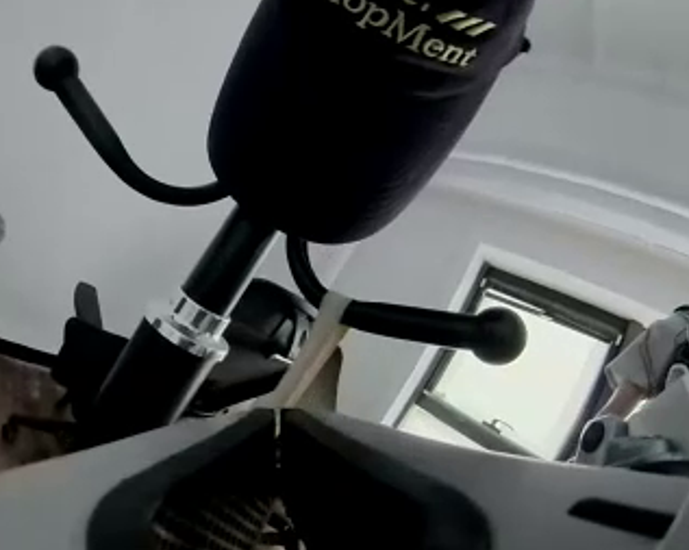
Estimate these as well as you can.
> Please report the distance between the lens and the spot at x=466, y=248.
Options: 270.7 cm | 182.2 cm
182.2 cm
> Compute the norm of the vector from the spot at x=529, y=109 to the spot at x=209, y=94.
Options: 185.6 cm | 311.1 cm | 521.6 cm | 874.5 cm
185.6 cm
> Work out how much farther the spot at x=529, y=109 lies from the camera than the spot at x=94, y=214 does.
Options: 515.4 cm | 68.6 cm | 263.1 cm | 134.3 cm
68.6 cm
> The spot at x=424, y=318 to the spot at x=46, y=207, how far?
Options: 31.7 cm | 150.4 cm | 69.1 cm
150.4 cm
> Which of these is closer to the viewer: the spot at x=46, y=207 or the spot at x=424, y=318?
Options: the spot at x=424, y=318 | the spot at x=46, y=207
the spot at x=424, y=318
